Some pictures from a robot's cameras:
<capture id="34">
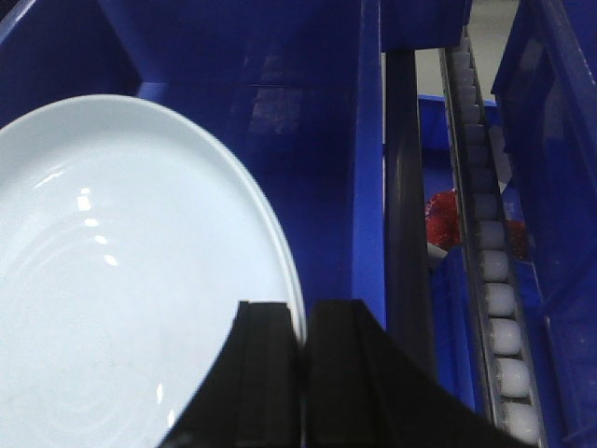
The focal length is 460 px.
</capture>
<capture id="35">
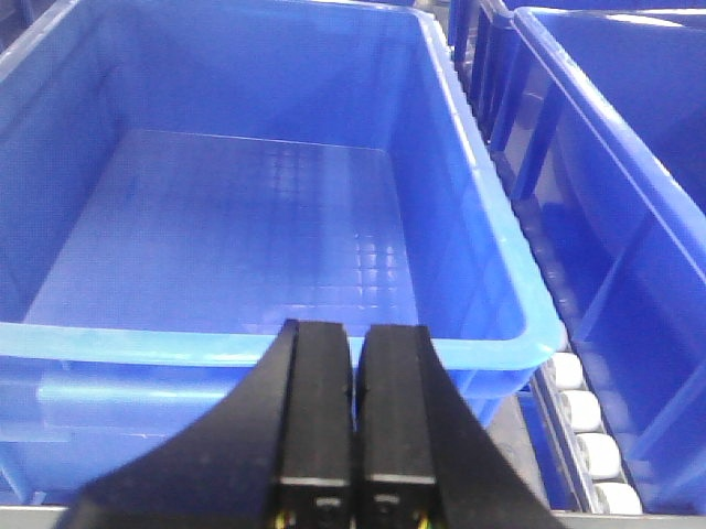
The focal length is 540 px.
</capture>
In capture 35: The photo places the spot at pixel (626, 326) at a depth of 15 inches.
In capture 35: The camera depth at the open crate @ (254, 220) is 20 inches.
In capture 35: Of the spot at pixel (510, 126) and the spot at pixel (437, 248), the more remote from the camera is the spot at pixel (510, 126).
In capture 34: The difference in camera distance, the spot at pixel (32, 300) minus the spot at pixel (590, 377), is -6 inches.
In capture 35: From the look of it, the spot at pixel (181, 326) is 16 inches from the camera.
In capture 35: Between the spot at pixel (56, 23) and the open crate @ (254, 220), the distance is 9 inches.
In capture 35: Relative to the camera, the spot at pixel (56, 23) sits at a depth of 16 inches.
